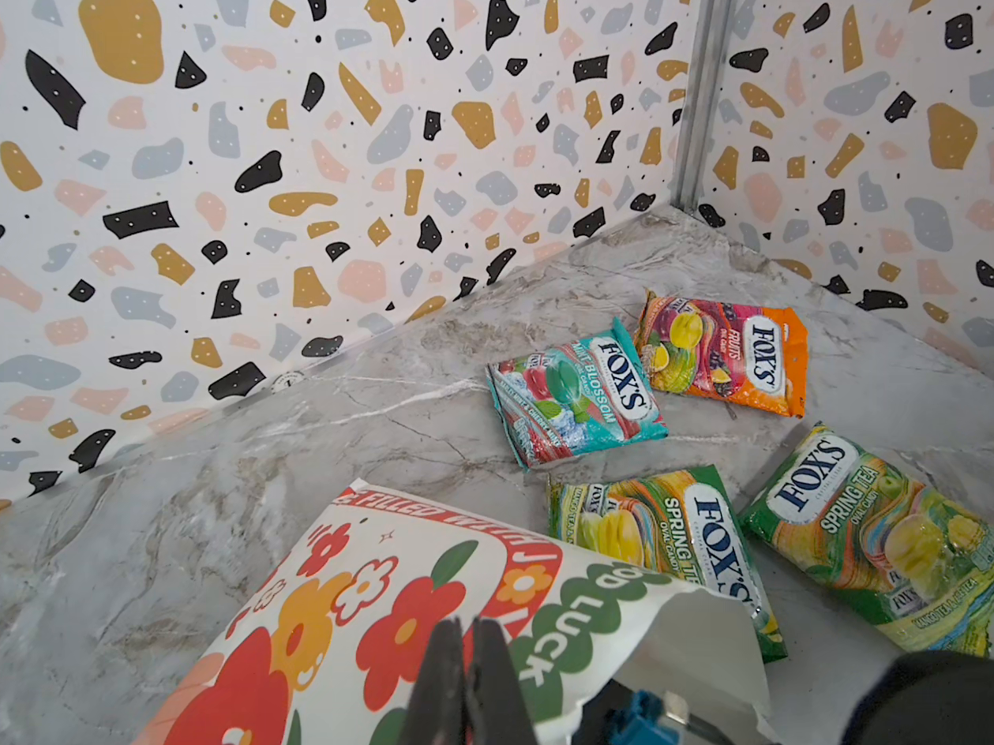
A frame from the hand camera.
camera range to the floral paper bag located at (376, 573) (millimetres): 182
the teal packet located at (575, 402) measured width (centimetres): 14.2
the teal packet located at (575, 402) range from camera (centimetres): 48.5
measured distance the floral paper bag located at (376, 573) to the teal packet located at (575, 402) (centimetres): 33.0
